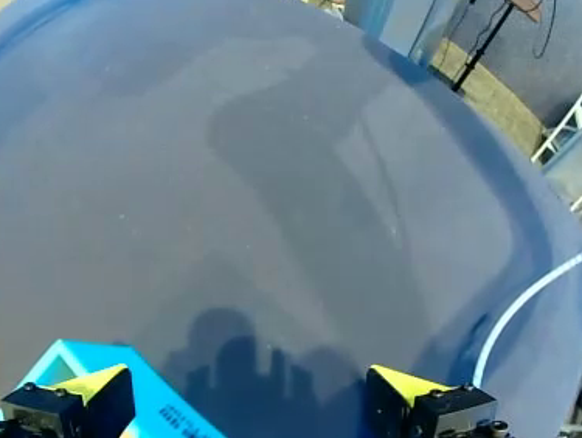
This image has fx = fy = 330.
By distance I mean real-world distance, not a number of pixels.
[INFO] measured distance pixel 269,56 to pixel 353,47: 16.0 centimeters
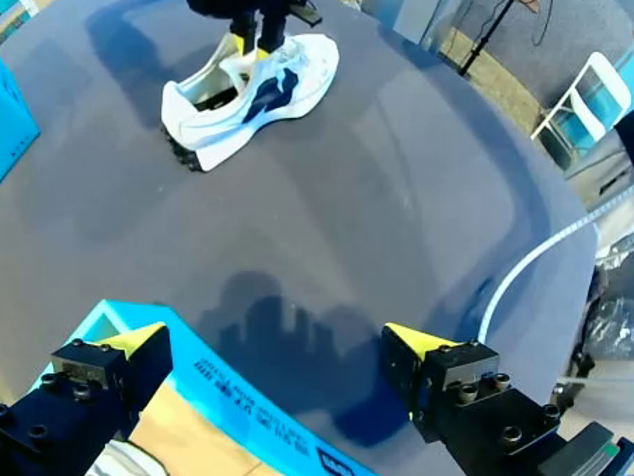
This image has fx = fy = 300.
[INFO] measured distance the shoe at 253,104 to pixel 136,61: 29.8 centimeters
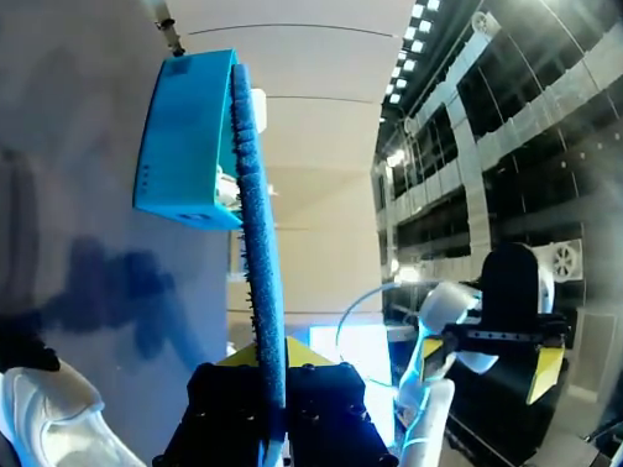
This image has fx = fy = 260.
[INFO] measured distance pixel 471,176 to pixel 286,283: 389.5 centimeters
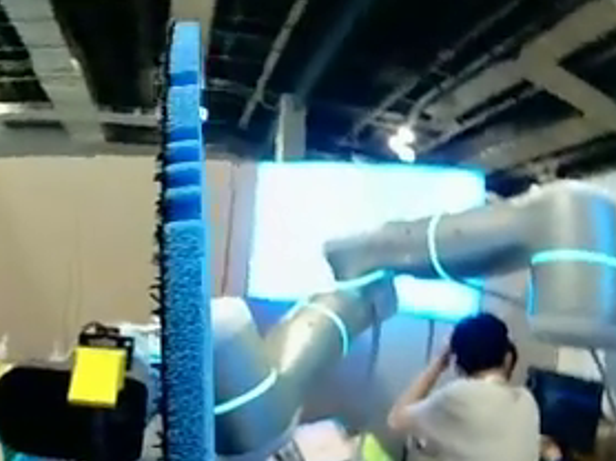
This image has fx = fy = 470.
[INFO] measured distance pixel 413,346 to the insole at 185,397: 226.9 centimeters
